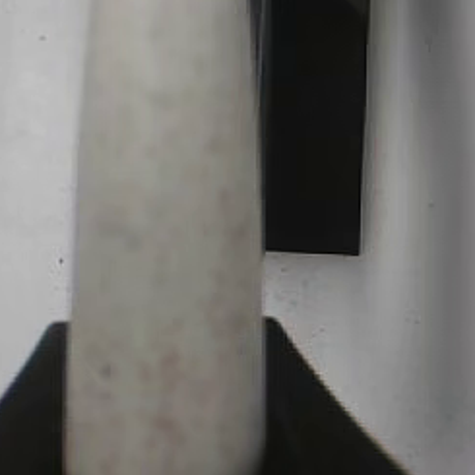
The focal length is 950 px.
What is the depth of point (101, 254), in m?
0.085
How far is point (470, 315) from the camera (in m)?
0.308
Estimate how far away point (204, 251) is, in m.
0.084
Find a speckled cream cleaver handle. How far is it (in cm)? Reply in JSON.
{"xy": [165, 338], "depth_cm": 8.3}
